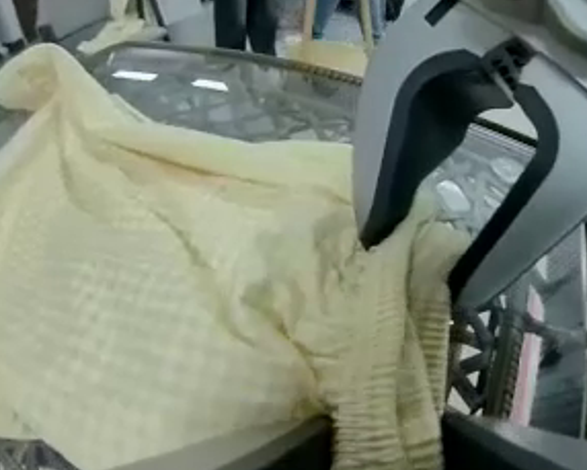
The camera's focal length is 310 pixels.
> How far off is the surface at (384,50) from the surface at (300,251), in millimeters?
88 millimeters.
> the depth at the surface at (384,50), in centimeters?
11.0 centimeters.
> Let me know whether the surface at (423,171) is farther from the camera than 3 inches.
Yes.
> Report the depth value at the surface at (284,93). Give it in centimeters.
28.5 centimeters.
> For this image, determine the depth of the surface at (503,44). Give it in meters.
0.078 meters.
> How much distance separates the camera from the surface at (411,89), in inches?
4.2 inches.
